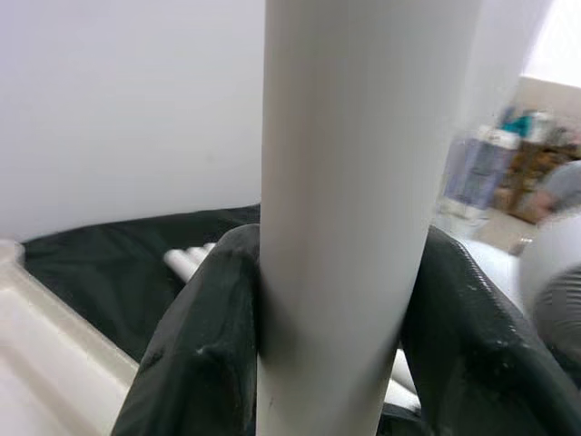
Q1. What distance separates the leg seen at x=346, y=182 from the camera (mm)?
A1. 58mm.

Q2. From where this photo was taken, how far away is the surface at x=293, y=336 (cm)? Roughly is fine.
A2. 7cm.

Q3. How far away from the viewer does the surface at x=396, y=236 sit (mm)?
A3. 61mm.

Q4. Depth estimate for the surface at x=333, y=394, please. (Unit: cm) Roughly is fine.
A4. 8cm.

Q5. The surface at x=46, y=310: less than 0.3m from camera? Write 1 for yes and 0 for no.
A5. 0

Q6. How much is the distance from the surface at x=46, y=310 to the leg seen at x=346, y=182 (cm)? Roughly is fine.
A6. 47cm.

